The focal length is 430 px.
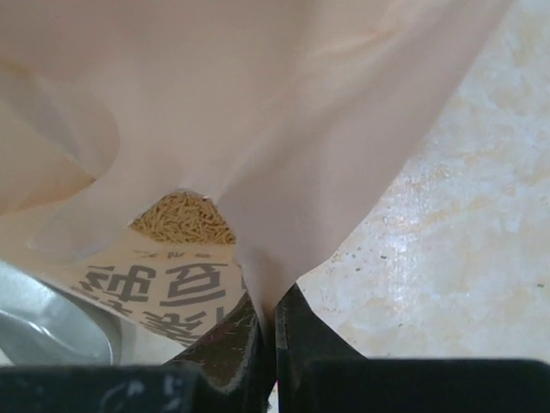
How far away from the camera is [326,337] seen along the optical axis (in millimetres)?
92

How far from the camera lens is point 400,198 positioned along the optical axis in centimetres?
35.1

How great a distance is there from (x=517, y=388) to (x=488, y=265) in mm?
362

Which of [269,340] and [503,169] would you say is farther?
[503,169]

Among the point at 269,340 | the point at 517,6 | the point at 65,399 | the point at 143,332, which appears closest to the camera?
the point at 65,399

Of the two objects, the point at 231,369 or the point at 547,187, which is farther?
the point at 547,187

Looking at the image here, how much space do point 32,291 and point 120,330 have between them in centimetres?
8.3

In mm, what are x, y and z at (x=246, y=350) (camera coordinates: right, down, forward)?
(-5, 28, 83)

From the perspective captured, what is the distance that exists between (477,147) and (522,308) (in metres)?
0.143

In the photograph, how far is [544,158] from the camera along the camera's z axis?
34.1 centimetres

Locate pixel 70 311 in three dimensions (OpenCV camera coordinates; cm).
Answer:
(-17.7, 9.1, 37.7)

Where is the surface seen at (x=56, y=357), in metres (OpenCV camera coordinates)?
(-0.192, 0.133, 0.380)

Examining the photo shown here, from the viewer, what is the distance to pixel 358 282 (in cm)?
36.1

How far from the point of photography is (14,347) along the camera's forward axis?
0.377 metres

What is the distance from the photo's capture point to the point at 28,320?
379mm

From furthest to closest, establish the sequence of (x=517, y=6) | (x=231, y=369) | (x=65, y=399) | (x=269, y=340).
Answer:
(x=517, y=6) > (x=269, y=340) > (x=231, y=369) > (x=65, y=399)

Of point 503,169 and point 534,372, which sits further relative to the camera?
point 503,169

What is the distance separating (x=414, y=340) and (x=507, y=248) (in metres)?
0.110

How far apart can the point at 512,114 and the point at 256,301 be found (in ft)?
1.020

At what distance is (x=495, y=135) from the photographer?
34.1 centimetres

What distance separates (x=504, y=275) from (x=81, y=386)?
0.386 metres

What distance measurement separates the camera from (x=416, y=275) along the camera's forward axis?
358mm

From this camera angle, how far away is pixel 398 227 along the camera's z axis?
35.4 cm
